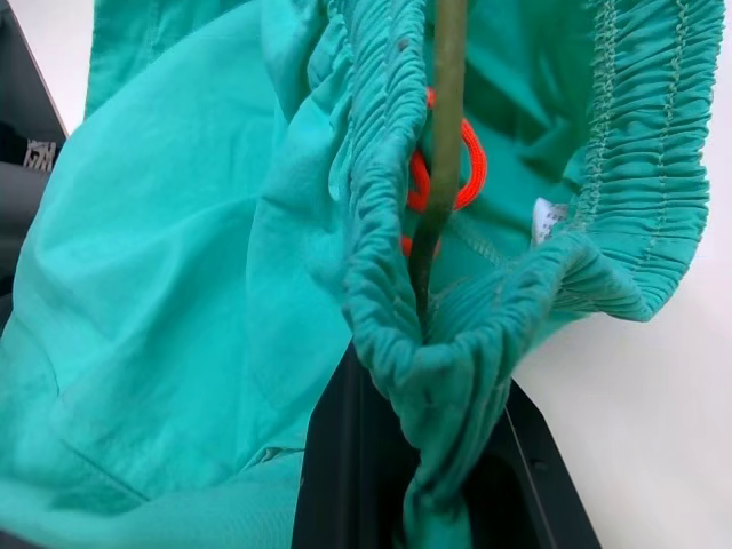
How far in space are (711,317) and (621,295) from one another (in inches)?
5.07

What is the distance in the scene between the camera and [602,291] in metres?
0.074

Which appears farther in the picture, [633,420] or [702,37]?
[633,420]

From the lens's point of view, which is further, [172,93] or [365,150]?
[172,93]

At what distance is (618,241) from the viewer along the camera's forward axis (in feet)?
0.316

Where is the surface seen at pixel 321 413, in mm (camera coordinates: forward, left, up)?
(61, 6, -19)

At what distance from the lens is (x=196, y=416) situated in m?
0.117

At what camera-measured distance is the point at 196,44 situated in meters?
0.154

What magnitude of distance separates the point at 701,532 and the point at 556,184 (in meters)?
0.134

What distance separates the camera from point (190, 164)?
144mm

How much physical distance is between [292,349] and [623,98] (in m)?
0.096

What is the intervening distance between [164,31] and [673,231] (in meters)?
0.186

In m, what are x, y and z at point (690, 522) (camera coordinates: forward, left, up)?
(0.154, -0.112, -0.086)

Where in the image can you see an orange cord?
[476,172]

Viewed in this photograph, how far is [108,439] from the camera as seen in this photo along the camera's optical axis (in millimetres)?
115

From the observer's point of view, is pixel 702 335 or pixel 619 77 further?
pixel 702 335

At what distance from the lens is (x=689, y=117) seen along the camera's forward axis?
0.300 feet

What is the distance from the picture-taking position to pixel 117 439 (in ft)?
0.379
